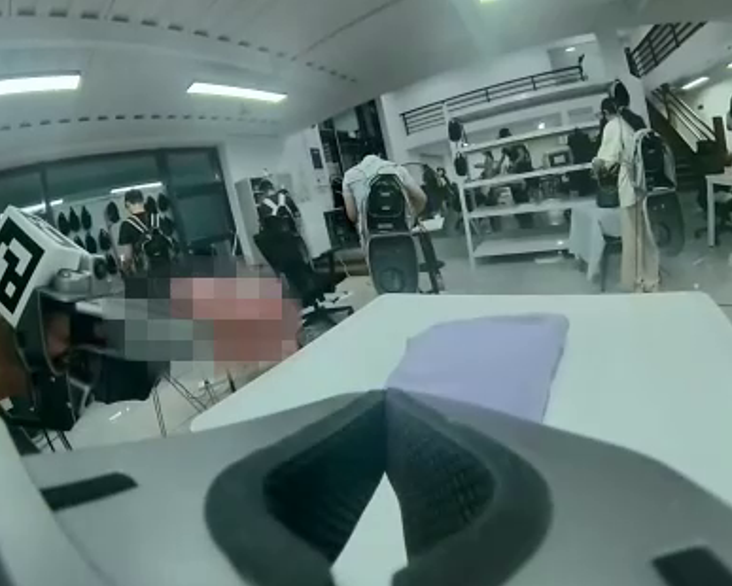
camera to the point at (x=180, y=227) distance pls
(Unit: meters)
3.803
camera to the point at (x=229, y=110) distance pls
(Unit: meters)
3.438
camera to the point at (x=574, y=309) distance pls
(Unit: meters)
0.489
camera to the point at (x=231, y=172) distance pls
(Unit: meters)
4.131
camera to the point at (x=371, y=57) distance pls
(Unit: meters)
2.771
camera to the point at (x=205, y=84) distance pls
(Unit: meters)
1.993
